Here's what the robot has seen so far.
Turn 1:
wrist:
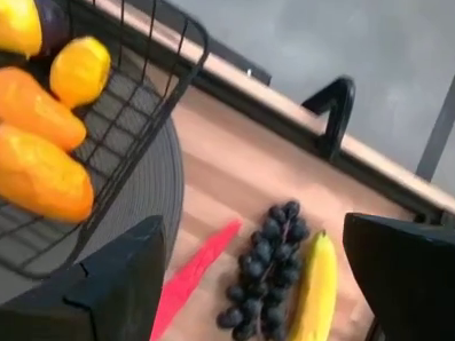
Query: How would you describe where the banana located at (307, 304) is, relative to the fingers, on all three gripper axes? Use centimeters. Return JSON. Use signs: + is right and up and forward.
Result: {"right_cm": 7.4, "up_cm": -20.7, "forward_cm": 20.5}
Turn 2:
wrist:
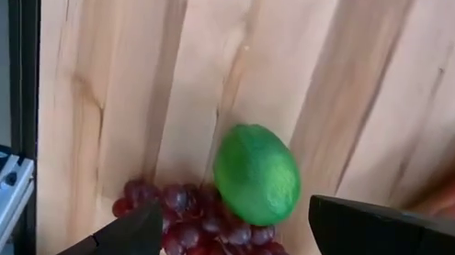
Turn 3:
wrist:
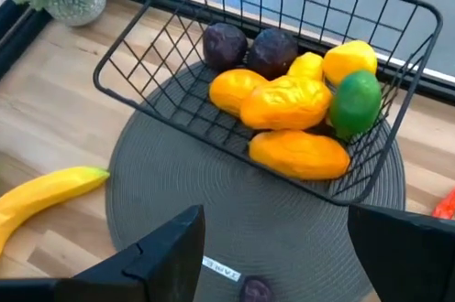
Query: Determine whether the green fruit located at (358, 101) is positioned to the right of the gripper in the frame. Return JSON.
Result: {"value": true}
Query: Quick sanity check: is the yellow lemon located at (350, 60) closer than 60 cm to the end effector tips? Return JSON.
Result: {"value": true}
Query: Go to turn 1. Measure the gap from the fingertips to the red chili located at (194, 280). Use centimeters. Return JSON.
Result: {"value_cm": 27.9}
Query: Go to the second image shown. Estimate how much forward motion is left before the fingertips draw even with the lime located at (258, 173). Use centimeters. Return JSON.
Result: {"value_cm": 5.7}
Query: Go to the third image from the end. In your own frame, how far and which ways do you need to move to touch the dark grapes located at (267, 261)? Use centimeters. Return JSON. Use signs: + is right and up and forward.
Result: {"right_cm": 3.3, "up_cm": -16.4, "forward_cm": 21.7}
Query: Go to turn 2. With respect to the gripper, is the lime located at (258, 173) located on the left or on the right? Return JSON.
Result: {"value": "right"}
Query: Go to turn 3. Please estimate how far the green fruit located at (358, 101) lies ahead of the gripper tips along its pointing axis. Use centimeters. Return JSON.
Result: {"value_cm": 20.4}
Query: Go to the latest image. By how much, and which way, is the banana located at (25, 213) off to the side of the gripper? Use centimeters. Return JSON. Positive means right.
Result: {"right_cm": -29.0}
